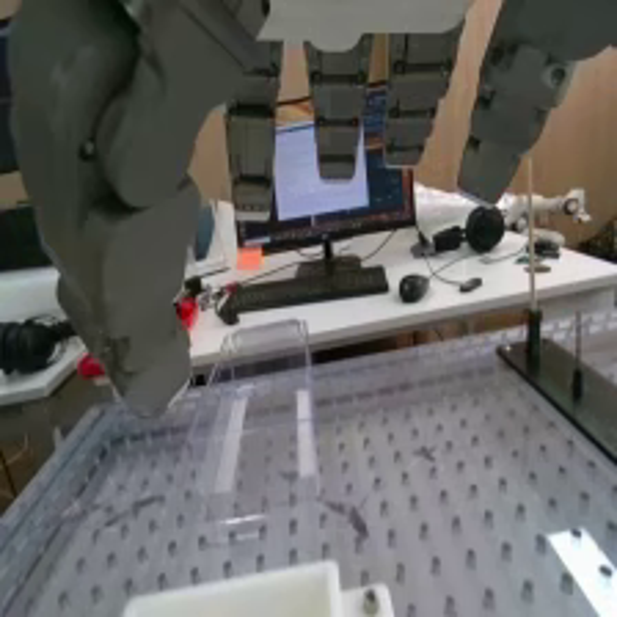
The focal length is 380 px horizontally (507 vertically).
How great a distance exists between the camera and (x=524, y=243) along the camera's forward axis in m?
1.082

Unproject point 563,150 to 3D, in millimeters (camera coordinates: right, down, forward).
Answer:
(1762, -831, 2627)

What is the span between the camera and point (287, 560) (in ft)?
0.881

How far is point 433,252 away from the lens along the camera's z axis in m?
1.142

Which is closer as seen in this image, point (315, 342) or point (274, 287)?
point (315, 342)

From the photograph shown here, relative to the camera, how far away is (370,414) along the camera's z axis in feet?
1.320

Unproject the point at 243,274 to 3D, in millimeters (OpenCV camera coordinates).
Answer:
(-233, -85, 1287)

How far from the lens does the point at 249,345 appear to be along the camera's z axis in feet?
1.500

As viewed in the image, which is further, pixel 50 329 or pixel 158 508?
pixel 50 329

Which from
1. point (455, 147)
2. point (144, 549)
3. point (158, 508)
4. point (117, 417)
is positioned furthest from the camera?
point (455, 147)

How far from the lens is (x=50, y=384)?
779mm

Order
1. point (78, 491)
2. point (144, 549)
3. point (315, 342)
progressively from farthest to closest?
point (315, 342), point (78, 491), point (144, 549)

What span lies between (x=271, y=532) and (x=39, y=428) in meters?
0.620

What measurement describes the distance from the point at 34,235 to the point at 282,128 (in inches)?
28.32

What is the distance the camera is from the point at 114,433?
0.444 metres

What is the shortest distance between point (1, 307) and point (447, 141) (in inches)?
95.34

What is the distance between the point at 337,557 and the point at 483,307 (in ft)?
2.130

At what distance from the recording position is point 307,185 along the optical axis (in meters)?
1.098

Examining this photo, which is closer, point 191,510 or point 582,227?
point 191,510

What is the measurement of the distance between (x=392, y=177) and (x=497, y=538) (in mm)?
912

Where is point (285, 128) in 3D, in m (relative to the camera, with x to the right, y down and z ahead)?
(-0.079, -0.389, 1.087)

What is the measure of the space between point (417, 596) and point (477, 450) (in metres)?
0.136

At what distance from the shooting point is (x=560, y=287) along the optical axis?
80.2cm
